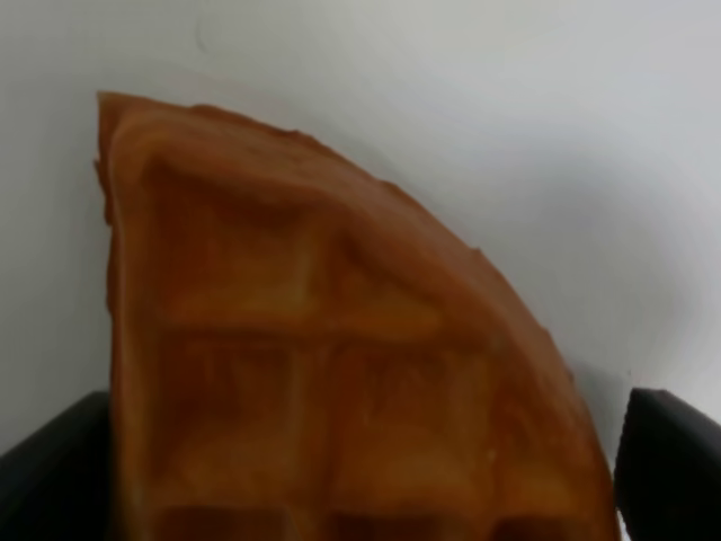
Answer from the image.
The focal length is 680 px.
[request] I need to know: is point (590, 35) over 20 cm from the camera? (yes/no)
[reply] no
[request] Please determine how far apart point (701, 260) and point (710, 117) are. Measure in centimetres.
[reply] 3
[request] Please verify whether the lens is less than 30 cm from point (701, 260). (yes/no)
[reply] yes
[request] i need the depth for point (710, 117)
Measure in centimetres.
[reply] 13
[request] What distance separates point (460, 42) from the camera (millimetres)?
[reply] 124
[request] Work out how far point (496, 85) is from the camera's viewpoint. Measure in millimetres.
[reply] 125
